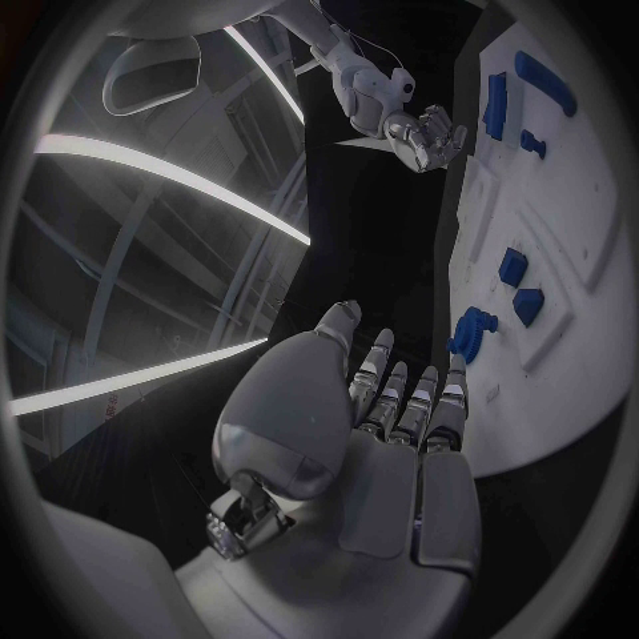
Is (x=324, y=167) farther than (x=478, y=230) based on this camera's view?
Yes

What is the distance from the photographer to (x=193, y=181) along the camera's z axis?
106.8 centimetres

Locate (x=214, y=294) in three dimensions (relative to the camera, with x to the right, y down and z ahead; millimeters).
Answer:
(-1442, -282, 2173)

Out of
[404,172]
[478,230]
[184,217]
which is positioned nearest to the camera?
[478,230]

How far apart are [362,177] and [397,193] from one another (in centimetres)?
26.9

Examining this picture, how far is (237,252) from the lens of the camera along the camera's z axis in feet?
7.47

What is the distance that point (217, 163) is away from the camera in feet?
5.95

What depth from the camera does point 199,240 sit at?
6.092 ft

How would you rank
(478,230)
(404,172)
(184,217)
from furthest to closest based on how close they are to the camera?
1. (184,217)
2. (404,172)
3. (478,230)

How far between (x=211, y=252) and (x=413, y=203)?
227.2 cm

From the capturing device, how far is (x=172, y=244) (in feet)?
5.25

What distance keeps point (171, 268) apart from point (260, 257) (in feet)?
4.16

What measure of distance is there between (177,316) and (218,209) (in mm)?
1210

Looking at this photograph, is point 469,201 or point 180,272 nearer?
point 469,201

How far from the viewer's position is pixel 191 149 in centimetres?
145.1

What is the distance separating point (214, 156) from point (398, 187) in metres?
2.28

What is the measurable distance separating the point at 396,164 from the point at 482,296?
1130mm

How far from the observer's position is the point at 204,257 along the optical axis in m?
1.96

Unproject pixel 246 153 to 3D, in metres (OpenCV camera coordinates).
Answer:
(-1.113, -1.969, 2.104)

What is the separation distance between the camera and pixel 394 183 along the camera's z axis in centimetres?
102.6

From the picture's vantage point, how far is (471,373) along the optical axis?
6.45 inches

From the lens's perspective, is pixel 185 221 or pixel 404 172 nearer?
pixel 404 172

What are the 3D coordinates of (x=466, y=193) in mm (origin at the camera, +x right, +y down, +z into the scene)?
(246, -175, 224)
